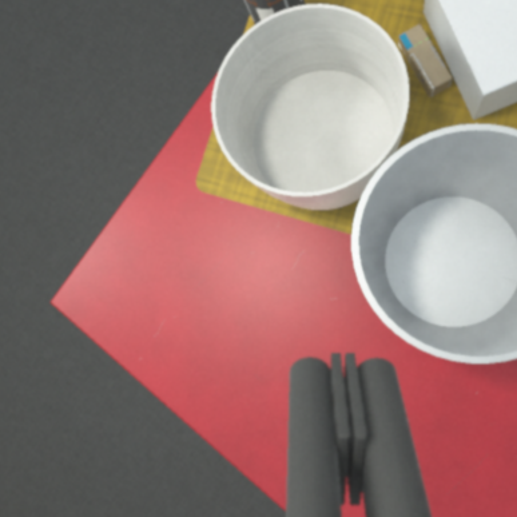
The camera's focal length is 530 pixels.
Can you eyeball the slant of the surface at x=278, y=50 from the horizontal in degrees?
85 deg
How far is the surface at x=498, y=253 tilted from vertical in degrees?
90 deg
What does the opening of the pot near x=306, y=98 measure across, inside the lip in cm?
13.5 centimeters
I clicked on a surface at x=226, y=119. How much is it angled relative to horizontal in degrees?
87 deg
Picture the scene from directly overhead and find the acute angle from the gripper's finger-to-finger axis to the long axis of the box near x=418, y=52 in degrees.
63 deg
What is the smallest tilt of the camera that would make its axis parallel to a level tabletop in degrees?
75 deg
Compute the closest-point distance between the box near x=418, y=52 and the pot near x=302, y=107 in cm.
3.1 centimeters
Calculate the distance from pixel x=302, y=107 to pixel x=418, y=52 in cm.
10.4 centimeters
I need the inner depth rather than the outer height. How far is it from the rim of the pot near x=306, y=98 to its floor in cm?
8.2 centimeters
